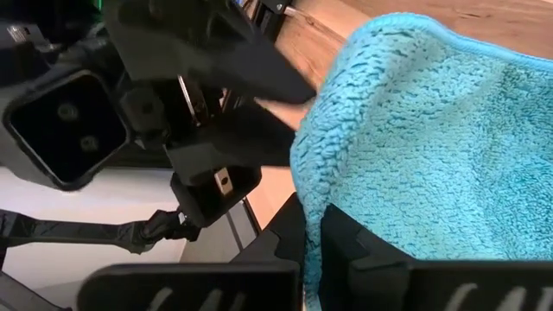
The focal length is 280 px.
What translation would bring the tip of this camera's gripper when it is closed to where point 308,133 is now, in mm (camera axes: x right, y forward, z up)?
(-2, -17, 26)

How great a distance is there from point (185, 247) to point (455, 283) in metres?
3.937

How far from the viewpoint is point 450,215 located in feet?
0.446

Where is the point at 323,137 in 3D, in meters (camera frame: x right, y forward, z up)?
(0.013, 0.089, 0.006)

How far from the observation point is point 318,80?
37.3cm

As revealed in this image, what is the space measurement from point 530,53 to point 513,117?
0.097m

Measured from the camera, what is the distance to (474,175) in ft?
0.466

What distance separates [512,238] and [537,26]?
15.1 cm

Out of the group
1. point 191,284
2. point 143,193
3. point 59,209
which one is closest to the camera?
point 191,284

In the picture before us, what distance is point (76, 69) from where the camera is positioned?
11.3 centimetres

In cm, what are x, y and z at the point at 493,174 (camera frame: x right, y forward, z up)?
(11.0, 14.5, -0.9)

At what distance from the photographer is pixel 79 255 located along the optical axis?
2453 millimetres

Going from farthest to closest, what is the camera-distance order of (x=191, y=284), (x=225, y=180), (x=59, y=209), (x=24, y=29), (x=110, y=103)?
1. (x=59, y=209)
2. (x=225, y=180)
3. (x=110, y=103)
4. (x=24, y=29)
5. (x=191, y=284)

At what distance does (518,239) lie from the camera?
0.143 m

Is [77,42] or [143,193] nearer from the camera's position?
[77,42]

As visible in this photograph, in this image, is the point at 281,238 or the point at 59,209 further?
the point at 59,209

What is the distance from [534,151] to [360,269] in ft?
0.482

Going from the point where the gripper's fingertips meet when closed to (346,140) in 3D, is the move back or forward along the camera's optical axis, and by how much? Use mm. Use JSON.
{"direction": "back", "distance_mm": 22}

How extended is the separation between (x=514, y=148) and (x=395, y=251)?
0.127 meters

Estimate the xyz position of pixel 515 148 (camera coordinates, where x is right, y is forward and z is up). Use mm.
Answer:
(120, 142, 5)

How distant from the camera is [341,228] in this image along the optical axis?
0.074m

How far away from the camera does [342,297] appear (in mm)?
64

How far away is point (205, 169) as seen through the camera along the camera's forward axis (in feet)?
0.467

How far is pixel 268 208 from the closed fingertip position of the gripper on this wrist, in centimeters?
35.4

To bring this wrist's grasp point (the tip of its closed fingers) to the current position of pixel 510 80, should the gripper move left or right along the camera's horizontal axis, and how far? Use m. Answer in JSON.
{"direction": "right", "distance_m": 0.092}

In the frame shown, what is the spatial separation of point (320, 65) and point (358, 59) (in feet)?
0.959

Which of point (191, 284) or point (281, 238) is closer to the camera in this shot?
point (191, 284)
